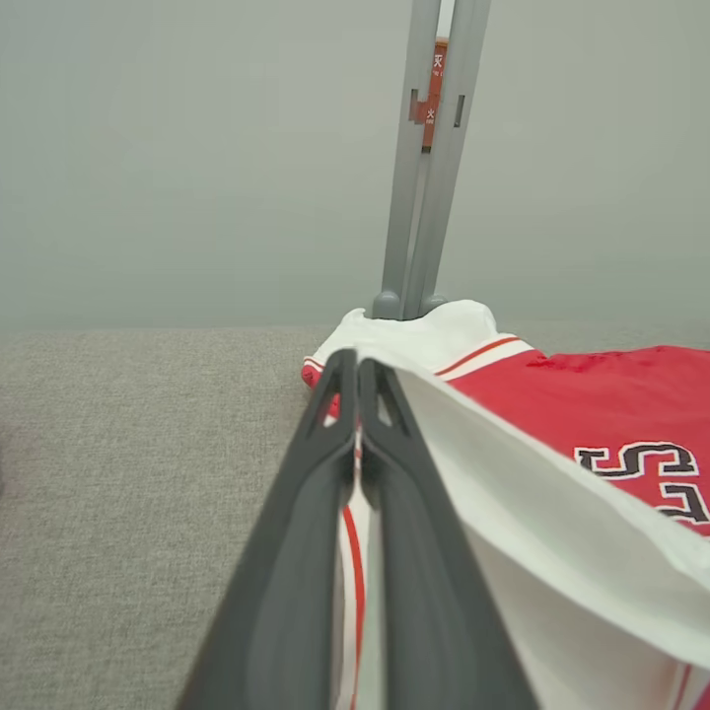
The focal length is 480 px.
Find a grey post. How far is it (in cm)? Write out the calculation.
Pixel: (426, 159)
Edge pixels: (396, 153), (459, 162)
Size in the image = sqrt((459 - 396)^2 + (162 - 153)^2) = 64 px
Physical size ≈ 8.0 cm
Depth = focal length * physical size / size in the image = 480 * 8.0 / 64 = 60.0 cm
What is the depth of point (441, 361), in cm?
32.3
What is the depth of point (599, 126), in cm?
59.6
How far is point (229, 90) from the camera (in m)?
0.53
